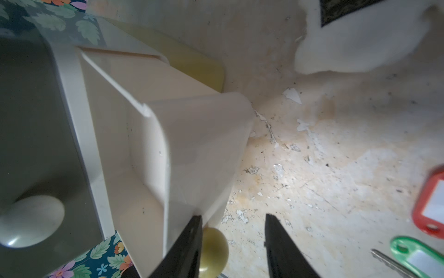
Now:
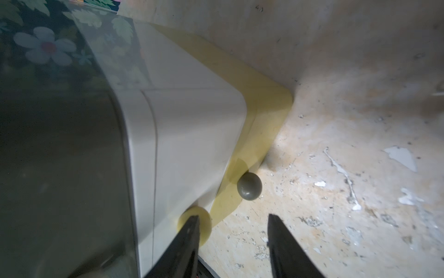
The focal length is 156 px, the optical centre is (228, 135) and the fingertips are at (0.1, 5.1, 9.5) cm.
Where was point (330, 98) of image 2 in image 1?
[247, 62]
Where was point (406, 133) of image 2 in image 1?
[291, 76]
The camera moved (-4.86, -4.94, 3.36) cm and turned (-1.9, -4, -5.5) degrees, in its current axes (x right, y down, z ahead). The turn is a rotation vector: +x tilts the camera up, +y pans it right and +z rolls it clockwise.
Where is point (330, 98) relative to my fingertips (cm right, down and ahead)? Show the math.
Match in image 1: (247, 62)
Lens distortion: small
Without the rotation = (247, 62) rotated by (1.9, 4, 5.5) degrees = (266, 57)
Shift in x = 266 - 330 = -64 px
Pixels from centre = 266 - 228 = 38 px
Depth = (focal length * move right - pixels from centre * move ahead) / shift = (156 * (-4.86) - 38 * 3.36) / (-64) = (-758.16 - 127.68) / (-64) = -885.84 / (-64) = 13.8 cm
Right of the camera ≈ 9.0 cm
Down from the camera ≈ -3.1 cm
From the fingertips = (right, down, depth) - fingertips = (9.0, -3.1, 13.8) - (0.1, 5.1, 9.5) = (8.9, -8.2, 4.3) cm
Is that point where the fingertips would close? no
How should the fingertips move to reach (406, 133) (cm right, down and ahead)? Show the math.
Match in image 1: (291, 76)
Lens distortion: small
Without the rotation = (291, 76) rotated by (1.9, 4, 5.5) degrees = (311, 75)
Shift in x = 311 - 406 = -95 px
Pixels from centre = 311 - 228 = 83 px
Depth = (focal length * move right - pixels from centre * move ahead) / shift = (156 * (-4.86) - 83 * 3.36) / (-95) = (-758.16 - 278.88) / (-95) = -1037.04 / (-95) = 10.9 cm
Right of the camera = (x - centre x) * depth / focal length = (406 - 228) * 10.9 / 156 = 12.4 cm
Down from the camera = (y - centre y) * depth / focal length = (133 - 135) * 10.9 / 156 = -0.1 cm
From the fingertips = (right, down, depth) - fingertips = (12.4, -0.1, 10.9) - (0.1, 5.1, 9.5) = (12.3, -5.2, 1.4) cm
Is that point where the fingertips would close? no
